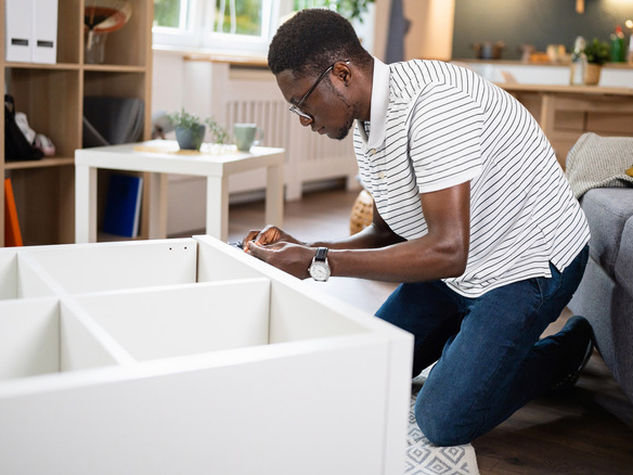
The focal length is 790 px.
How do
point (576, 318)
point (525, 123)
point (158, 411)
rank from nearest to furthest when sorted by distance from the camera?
1. point (158, 411)
2. point (525, 123)
3. point (576, 318)

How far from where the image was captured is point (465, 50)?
819 cm

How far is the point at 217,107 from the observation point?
14.5ft

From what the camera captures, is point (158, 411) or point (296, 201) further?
point (296, 201)

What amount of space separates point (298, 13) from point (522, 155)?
0.55m

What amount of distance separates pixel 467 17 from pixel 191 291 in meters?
7.59

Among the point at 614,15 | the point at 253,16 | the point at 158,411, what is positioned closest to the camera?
the point at 158,411

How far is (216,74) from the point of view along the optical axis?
4350 mm

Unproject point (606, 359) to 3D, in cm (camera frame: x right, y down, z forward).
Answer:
(70, 30, 190)

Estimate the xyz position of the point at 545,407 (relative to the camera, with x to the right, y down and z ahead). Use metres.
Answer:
(0.57, 0.42, 1.94)

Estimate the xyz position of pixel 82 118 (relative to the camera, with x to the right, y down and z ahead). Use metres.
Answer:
(-0.90, -0.46, 3.06)

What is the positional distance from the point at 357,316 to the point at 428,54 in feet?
22.5

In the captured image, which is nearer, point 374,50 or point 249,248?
point 249,248

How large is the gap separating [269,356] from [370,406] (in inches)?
6.0

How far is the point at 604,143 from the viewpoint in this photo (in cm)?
254

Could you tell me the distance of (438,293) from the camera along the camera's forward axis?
191cm

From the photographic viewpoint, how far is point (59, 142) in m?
3.09

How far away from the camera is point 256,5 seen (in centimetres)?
520

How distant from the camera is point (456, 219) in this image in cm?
142

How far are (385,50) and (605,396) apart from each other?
488 centimetres

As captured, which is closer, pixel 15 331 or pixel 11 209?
pixel 15 331

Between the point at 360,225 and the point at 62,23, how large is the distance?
1458 mm

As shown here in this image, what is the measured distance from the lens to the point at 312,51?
1453 millimetres
